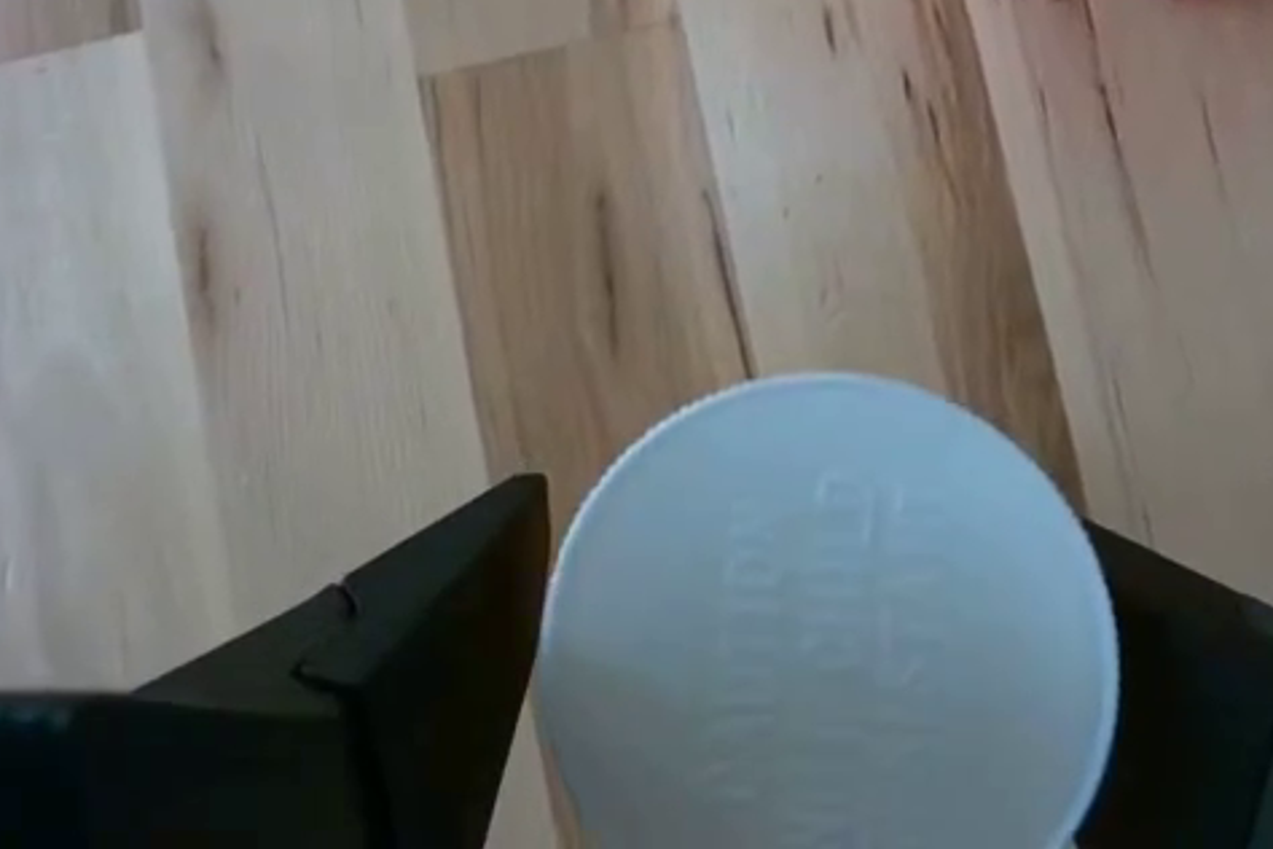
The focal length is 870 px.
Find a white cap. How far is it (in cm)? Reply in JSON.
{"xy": [828, 651], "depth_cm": 7.0}
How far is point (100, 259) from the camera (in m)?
0.141
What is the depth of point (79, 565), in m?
0.137
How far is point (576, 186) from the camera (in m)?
0.137
